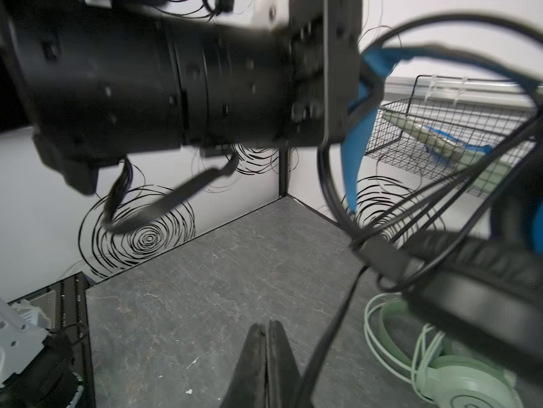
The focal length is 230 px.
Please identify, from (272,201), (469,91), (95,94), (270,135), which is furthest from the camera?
(272,201)

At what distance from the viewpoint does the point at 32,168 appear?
1.558 feet

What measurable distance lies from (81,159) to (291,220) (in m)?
0.738

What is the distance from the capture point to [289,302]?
21.38 inches

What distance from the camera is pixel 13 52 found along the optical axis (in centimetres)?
6.9

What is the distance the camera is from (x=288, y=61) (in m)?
0.115

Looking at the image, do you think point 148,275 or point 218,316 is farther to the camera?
point 148,275

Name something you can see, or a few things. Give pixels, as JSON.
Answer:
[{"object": "black cord", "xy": [330, 336]}]

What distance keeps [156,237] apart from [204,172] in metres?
0.692

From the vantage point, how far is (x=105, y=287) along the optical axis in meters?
0.576

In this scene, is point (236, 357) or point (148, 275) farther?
point (148, 275)

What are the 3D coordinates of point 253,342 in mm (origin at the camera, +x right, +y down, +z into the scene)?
(-6, 45, 78)

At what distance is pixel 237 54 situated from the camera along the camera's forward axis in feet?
0.341

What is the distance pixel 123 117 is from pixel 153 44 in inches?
1.17

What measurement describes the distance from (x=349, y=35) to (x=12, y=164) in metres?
0.672

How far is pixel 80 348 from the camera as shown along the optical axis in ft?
1.462

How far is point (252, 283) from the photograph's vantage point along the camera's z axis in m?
0.589

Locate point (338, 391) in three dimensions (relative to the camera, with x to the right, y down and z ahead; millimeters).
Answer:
(118, 308, 403)
